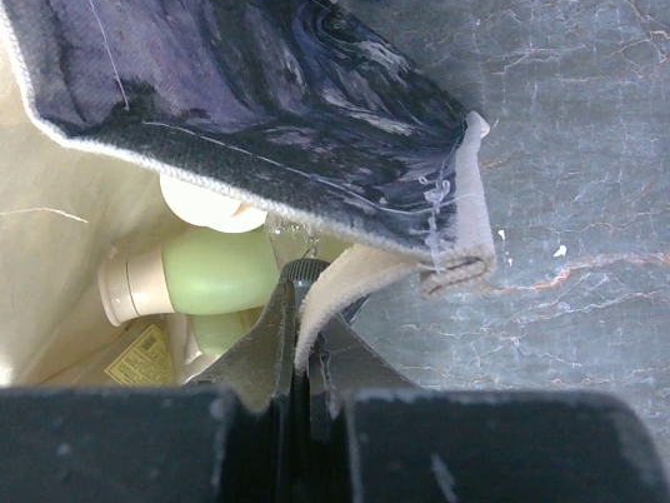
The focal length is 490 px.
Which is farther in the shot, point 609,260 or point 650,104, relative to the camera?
point 609,260

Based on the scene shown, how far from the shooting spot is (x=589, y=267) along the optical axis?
0.393m

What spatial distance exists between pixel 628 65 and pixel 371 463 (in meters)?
0.397

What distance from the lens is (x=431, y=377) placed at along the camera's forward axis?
1.456 ft

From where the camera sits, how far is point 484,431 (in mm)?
33

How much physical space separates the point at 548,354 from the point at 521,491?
0.431m

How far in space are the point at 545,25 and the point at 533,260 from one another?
17.4cm

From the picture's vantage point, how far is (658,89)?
346 millimetres

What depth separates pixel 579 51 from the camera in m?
0.345

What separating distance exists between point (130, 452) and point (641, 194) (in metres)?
0.420

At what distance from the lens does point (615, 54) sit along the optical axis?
1.124ft

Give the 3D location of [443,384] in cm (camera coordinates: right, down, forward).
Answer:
(9.6, 11.9, 44.5)

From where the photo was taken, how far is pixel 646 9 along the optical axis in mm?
331

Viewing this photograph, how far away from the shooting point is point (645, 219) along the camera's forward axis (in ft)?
1.233

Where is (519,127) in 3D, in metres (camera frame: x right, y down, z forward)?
(0.136, -0.092, 0.366)

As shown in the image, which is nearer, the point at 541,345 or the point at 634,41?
the point at 634,41

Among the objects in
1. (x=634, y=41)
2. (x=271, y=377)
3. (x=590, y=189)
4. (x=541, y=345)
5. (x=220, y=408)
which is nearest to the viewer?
(x=220, y=408)

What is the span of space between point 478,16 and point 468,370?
0.937 ft

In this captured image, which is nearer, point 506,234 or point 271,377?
point 271,377

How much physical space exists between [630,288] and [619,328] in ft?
0.116

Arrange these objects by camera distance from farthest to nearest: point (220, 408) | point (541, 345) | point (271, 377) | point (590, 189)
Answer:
point (541, 345)
point (590, 189)
point (271, 377)
point (220, 408)

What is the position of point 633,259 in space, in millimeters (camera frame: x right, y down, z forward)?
(230, 6, 387)

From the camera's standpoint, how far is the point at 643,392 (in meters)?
0.422
